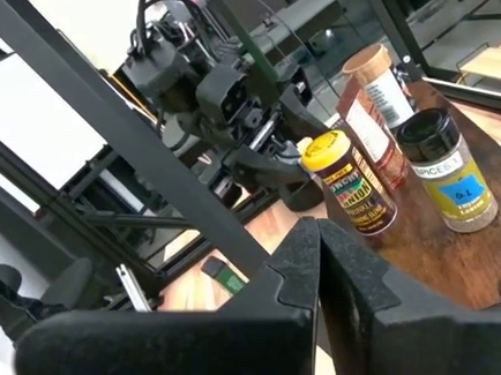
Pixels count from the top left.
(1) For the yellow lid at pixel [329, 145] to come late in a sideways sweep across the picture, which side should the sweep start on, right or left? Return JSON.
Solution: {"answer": "left"}
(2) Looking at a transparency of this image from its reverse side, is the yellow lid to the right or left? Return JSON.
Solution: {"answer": "left"}
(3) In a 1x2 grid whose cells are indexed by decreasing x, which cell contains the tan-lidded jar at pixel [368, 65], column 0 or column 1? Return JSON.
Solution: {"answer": "column 0"}
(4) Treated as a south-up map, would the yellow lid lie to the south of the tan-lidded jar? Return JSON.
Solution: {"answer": "no"}
